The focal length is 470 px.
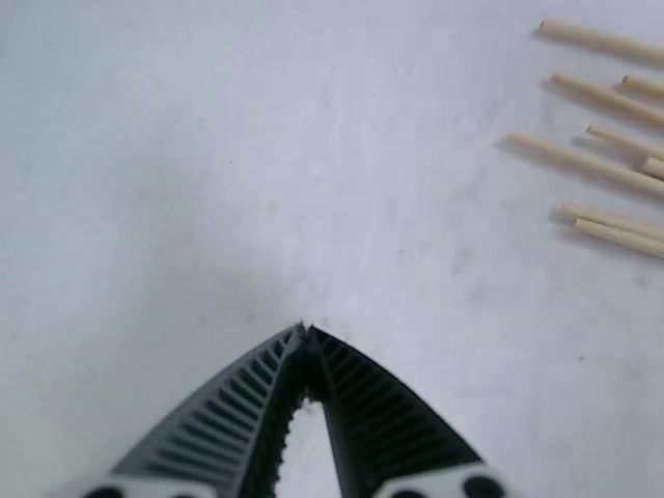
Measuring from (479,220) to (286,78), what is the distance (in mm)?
96

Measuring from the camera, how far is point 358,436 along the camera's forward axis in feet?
0.307

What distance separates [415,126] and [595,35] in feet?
0.241

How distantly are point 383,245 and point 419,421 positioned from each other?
3.40 inches

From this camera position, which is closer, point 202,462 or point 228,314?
point 202,462

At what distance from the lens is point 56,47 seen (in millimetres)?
215

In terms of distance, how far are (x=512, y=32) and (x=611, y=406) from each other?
139 millimetres

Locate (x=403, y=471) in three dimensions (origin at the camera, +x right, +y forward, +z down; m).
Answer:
(0.015, 0.084, 0.041)

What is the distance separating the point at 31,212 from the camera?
200 mm

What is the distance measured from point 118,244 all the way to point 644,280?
0.193 meters

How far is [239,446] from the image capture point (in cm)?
8.7

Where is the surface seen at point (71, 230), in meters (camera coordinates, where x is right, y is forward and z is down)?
(-0.103, 0.195, -0.005)

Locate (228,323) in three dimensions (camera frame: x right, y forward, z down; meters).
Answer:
(-0.035, 0.177, 0.030)

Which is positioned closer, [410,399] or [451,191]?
[410,399]

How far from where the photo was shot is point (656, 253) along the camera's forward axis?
0.159 meters

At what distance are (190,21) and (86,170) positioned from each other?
0.079 metres

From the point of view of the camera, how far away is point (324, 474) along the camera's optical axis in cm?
16.1

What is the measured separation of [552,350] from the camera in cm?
15.9

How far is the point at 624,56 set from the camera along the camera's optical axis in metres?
0.175

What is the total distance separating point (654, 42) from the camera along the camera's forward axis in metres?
0.175

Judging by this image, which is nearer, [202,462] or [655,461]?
[202,462]
